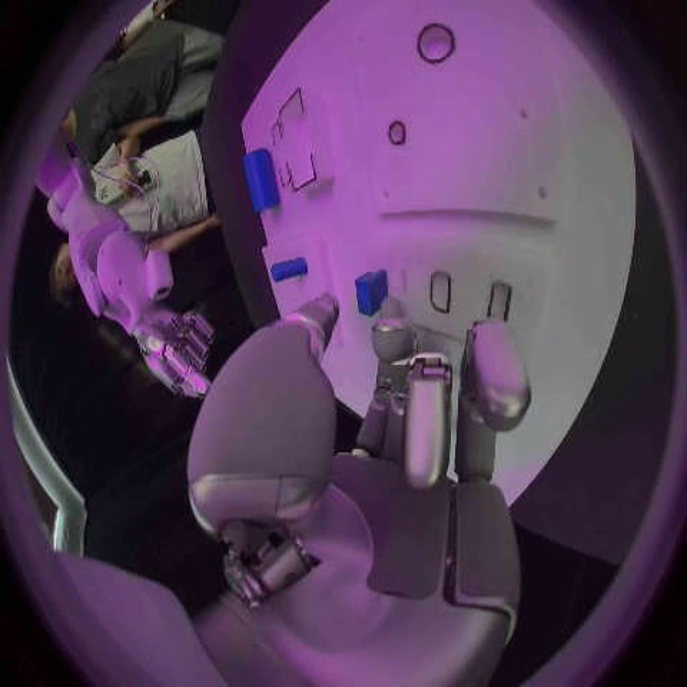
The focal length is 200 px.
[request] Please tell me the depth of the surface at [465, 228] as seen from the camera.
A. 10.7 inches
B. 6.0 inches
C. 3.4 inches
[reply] C.
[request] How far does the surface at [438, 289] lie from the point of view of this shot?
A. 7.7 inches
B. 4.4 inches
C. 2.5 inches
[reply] B.
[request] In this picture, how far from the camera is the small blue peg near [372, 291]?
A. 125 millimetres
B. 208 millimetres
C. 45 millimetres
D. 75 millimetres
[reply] A.
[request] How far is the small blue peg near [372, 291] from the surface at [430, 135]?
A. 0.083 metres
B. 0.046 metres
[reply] A.
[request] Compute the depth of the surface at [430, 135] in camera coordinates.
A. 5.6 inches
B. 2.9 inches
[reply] B.
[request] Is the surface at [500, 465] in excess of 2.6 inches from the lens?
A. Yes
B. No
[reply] A.
